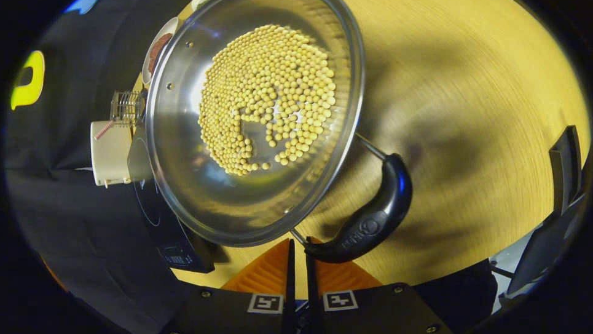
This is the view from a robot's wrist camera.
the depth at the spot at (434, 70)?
11.3 centimetres
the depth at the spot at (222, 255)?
27.2 centimetres
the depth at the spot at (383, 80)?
13.6 centimetres
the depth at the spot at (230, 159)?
19.7 centimetres
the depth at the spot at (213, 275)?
31.1 centimetres
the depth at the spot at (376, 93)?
14.2 centimetres
